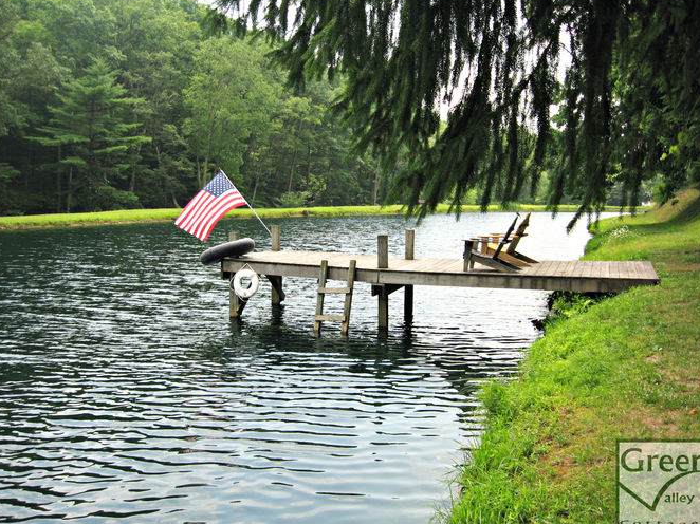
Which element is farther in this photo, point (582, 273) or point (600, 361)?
point (582, 273)

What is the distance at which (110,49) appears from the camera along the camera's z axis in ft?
226

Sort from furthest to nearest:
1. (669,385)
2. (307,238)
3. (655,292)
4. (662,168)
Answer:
(307,238), (662,168), (655,292), (669,385)

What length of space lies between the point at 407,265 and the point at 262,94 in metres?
64.0

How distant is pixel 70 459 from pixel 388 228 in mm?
50677

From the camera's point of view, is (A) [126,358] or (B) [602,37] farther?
(A) [126,358]

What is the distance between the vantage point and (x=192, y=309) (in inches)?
739

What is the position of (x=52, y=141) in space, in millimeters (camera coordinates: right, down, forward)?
(-26176, -10646, 58493)

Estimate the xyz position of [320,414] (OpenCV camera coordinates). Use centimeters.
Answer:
(-42, 219, 956)

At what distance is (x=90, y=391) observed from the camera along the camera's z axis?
10.9 meters

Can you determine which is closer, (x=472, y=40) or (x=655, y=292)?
(x=472, y=40)

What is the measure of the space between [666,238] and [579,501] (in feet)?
79.6

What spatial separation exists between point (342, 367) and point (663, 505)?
790 cm

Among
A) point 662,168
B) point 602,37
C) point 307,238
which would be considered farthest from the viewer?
point 307,238

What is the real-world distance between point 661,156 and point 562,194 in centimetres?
977

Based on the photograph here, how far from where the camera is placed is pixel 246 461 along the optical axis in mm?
7883

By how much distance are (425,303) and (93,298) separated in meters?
10.1

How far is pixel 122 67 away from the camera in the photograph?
7474cm

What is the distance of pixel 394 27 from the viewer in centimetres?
563

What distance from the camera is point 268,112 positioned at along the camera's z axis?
7988cm

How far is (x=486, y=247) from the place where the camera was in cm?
1550

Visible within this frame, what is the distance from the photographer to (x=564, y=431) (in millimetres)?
6875

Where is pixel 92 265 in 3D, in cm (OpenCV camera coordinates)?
(-1089, 16, 2815)
